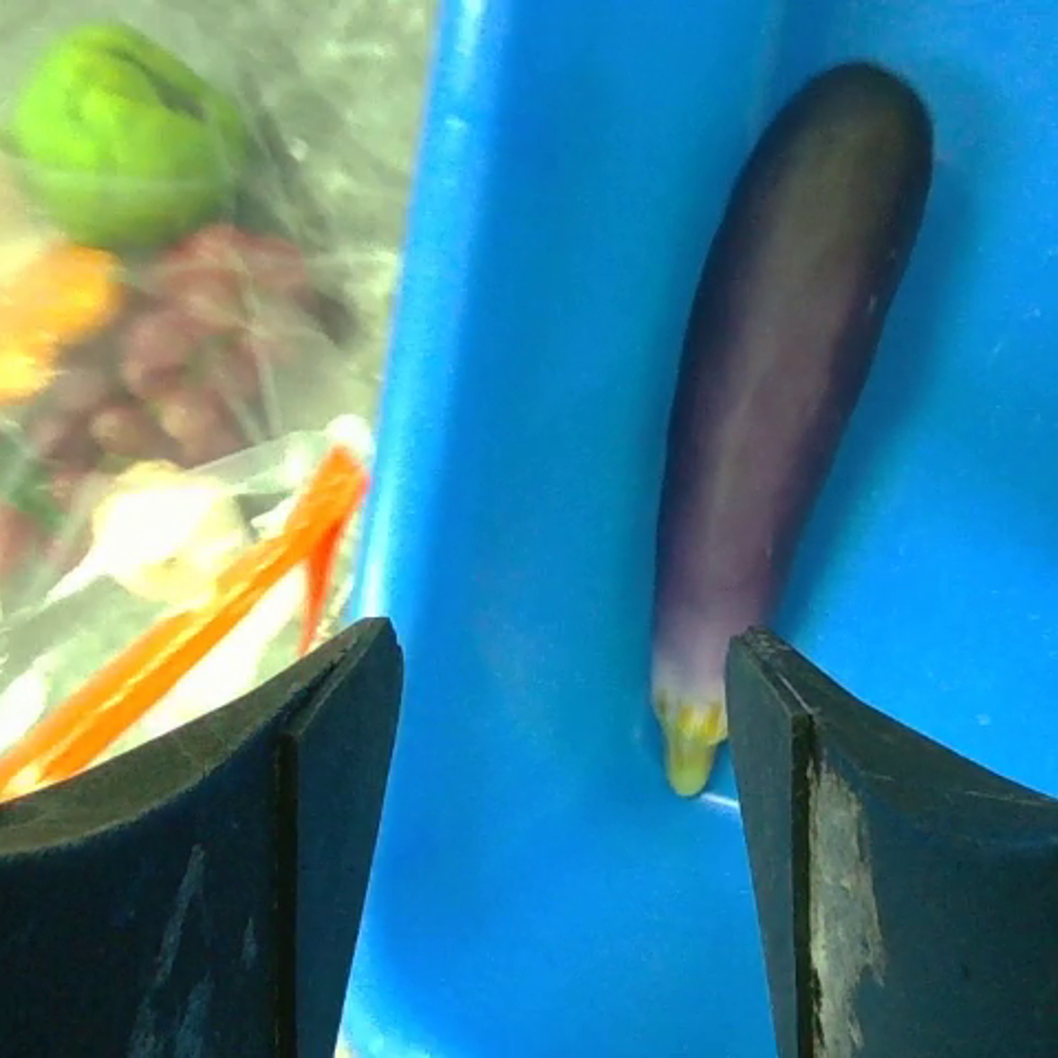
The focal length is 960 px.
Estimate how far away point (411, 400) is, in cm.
18.3
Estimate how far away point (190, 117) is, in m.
0.302
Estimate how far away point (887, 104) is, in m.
0.234
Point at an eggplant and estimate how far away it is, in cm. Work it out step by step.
Location: (818, 230)
Edges: (655, 706), (873, 66)
Size in the image = √((873 - 655)² + (706 - 66)²) = 676 px
True size ≈ 17.9 cm
Distance from the camera = focal length · true size / size in the image = 960 · 17.9 / 676 = 25.4 cm
